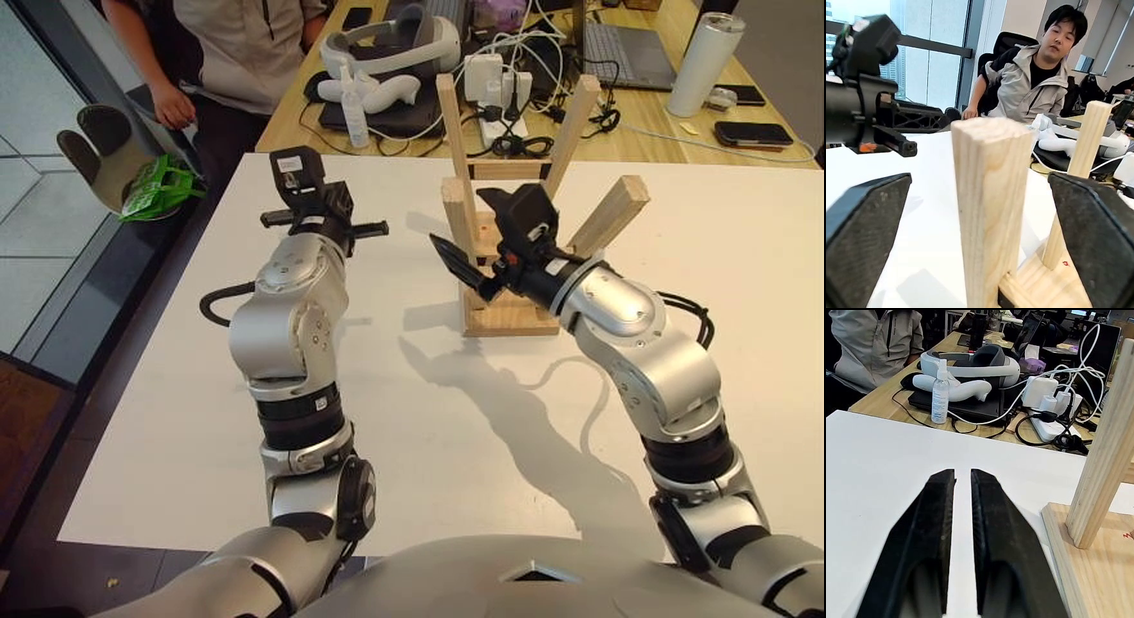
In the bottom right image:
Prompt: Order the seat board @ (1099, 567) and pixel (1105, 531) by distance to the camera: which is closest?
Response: seat board @ (1099, 567)

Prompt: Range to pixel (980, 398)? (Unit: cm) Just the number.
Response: 53.4

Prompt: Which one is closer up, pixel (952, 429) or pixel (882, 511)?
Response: pixel (882, 511)

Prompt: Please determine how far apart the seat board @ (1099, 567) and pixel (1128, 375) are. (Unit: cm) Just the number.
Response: 20.0

